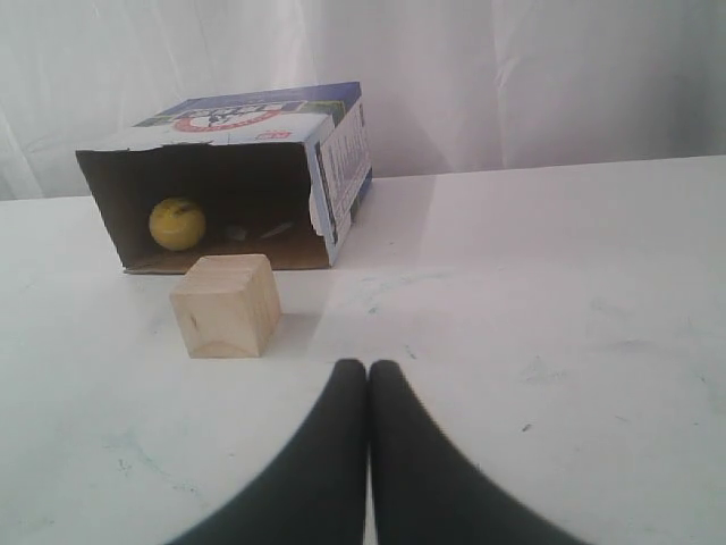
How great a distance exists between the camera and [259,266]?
17.66 inches

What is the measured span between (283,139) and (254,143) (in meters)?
0.027

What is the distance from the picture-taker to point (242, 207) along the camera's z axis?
22.96 inches

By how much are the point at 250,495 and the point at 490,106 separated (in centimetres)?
69.9

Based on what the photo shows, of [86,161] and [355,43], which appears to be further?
[355,43]

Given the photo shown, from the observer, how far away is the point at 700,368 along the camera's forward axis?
364 millimetres

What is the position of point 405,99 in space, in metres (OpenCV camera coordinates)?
(0.057, -0.198, 0.730)

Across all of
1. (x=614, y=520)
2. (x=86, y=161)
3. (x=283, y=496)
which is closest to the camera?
(x=283, y=496)

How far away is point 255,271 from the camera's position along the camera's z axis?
0.440 meters

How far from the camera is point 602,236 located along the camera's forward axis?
21.05 inches

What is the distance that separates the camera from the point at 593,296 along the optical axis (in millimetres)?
449

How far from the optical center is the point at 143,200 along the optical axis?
56.8 cm

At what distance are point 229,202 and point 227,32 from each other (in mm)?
287

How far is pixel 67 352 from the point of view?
482 mm

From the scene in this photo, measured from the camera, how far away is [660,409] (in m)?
0.338

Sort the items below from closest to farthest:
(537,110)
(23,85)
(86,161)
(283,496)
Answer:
(283,496), (86,161), (537,110), (23,85)

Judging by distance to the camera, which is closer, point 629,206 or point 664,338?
point 664,338

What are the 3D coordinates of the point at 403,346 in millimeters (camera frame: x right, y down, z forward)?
(32, 72, 424)

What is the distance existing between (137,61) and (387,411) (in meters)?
0.814

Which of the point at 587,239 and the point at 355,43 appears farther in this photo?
the point at 355,43

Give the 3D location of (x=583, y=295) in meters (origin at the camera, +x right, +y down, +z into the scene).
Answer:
(0.179, 0.036, 0.452)

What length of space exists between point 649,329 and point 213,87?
2.043 feet

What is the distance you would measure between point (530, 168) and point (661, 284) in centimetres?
31.9
